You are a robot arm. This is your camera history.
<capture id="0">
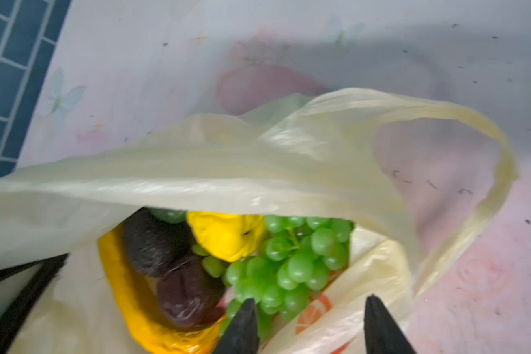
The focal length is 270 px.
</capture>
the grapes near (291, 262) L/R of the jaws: left
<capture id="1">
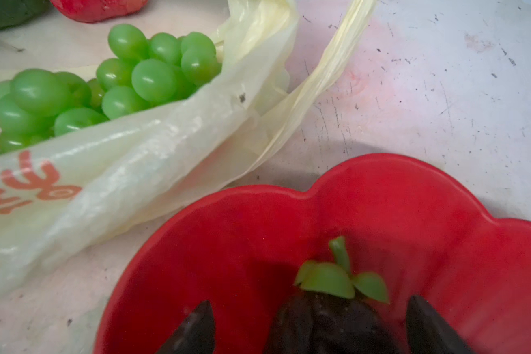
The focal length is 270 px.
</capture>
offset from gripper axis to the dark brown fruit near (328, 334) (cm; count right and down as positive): [+0.9, +1.0]
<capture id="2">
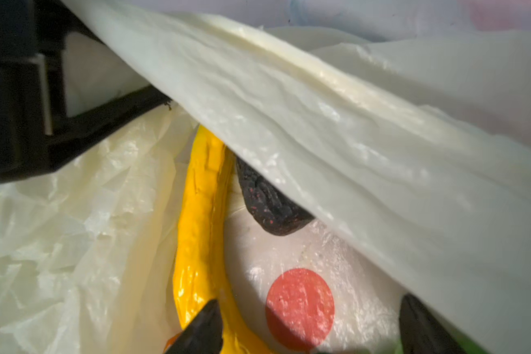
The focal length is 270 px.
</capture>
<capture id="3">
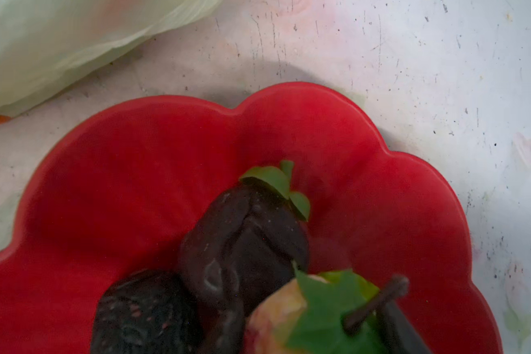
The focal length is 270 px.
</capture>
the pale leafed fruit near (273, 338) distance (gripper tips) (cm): 2.3
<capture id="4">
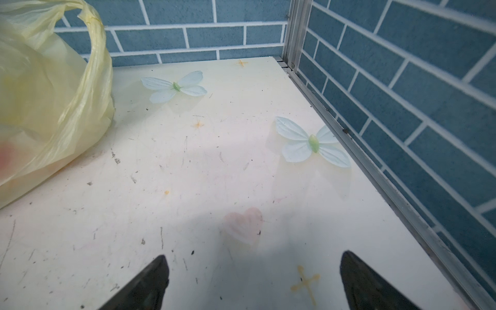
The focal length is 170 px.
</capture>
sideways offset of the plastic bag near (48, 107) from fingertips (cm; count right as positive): -18.4
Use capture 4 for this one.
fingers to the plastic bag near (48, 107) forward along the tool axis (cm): 10.4
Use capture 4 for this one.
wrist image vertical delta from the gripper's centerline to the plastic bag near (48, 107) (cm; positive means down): -5.8
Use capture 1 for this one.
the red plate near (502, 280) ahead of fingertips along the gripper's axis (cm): 3.2
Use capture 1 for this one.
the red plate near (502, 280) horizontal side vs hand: right
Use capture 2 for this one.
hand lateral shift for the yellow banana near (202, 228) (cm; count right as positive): -6.1
